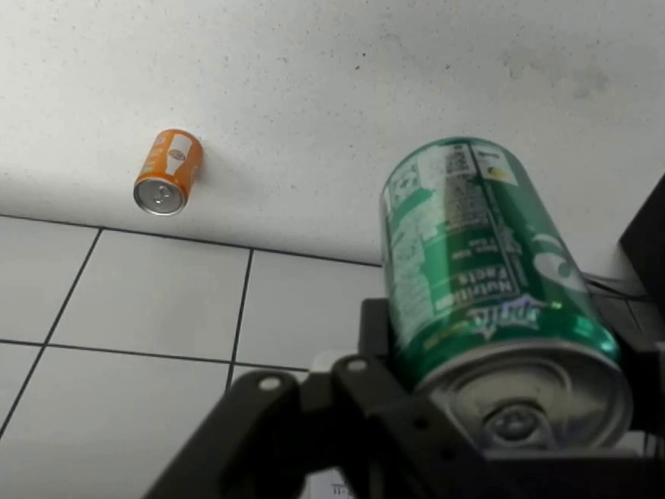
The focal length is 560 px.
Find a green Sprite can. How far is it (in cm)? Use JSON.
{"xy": [507, 351], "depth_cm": 12.4}
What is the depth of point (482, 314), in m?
0.13
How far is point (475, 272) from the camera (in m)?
0.14
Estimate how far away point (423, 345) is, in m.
0.13
